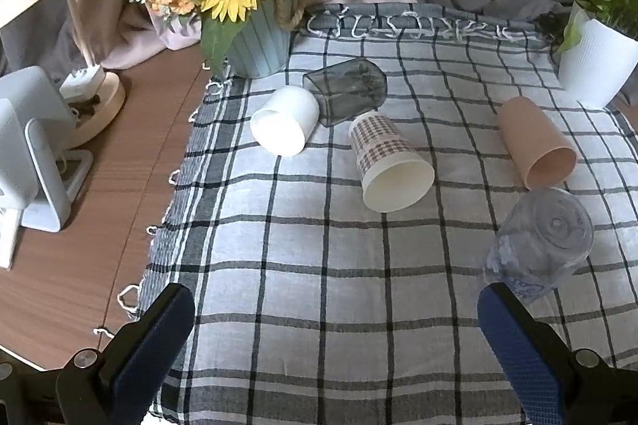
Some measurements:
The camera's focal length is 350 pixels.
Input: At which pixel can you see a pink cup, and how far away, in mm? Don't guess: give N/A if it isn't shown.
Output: [537, 149], 327 millimeters
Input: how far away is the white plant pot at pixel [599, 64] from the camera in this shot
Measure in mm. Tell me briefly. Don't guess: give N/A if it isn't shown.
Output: 393 millimeters from the camera.
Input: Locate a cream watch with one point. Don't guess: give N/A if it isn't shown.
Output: N/A
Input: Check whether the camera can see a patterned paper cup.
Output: Yes
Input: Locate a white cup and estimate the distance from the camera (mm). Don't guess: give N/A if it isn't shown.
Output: [283, 126], 378 millimeters
